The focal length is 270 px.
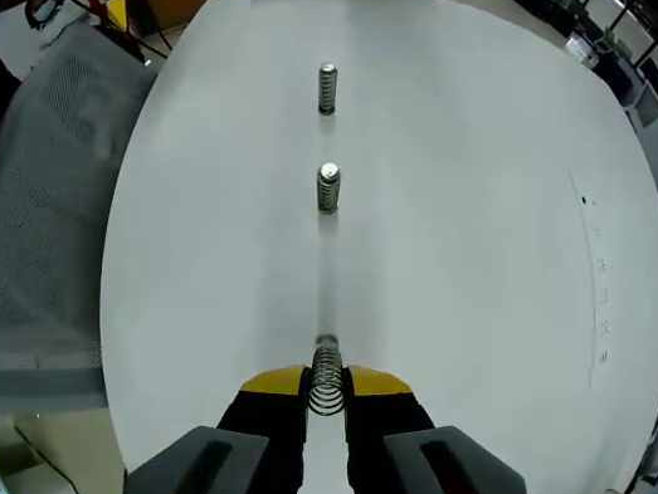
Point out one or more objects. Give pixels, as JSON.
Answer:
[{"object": "spring", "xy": [326, 380]}]

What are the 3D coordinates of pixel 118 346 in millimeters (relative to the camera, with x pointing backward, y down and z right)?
(-182, 93, -199)

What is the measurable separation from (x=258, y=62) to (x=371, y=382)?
33.8 cm

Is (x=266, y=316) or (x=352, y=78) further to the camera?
(x=352, y=78)

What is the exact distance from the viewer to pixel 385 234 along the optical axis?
21.3cm

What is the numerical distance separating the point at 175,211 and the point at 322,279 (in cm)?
14.7

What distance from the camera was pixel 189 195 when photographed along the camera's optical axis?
0.216m

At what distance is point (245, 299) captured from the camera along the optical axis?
7.78 inches

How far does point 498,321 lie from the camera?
198 millimetres

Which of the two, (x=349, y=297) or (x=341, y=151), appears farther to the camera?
(x=341, y=151)

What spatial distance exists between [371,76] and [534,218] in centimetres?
23.7

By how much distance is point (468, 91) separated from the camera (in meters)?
0.259

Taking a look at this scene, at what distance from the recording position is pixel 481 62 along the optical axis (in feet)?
0.920

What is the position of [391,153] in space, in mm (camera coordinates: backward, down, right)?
(-230, -86, 58)

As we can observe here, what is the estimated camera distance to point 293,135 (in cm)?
23.2

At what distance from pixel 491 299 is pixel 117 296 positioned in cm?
34.6

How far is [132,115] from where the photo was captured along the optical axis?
248 millimetres
